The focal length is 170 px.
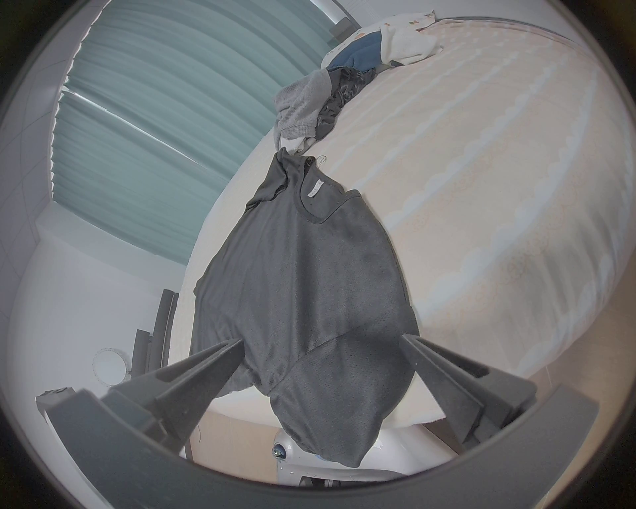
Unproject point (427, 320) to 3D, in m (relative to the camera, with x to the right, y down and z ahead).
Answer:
(0.075, 0.045, 0.100)

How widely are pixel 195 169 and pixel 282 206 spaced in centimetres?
173.3

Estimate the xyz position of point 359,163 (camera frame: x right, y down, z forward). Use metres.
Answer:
(0.058, -0.123, 0.216)

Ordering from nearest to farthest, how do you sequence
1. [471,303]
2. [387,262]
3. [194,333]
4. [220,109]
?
[471,303], [387,262], [194,333], [220,109]

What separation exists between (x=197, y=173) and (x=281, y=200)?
172.3cm

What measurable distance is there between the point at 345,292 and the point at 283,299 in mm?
91

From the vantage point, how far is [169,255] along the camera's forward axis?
208.0cm

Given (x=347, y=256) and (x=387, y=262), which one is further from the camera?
(x=347, y=256)

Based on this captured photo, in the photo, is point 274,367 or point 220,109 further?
point 220,109

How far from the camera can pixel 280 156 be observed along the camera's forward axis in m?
0.367

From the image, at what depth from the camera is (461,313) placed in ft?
0.283

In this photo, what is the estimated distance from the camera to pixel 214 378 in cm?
6.0

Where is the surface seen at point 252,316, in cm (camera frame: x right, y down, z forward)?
(-9.6, 9.3, 23.8)

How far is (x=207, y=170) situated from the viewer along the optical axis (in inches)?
56.29

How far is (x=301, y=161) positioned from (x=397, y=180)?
0.688ft

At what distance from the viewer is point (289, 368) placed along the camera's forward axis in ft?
0.496

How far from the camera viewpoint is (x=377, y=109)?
9.44 inches

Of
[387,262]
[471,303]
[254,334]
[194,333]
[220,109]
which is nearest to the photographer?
[471,303]

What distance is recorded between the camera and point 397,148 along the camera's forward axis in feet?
0.585

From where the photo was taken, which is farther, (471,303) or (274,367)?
(274,367)

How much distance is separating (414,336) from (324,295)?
0.096 meters

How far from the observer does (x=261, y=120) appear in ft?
4.030

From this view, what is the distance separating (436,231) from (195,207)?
2.235 meters
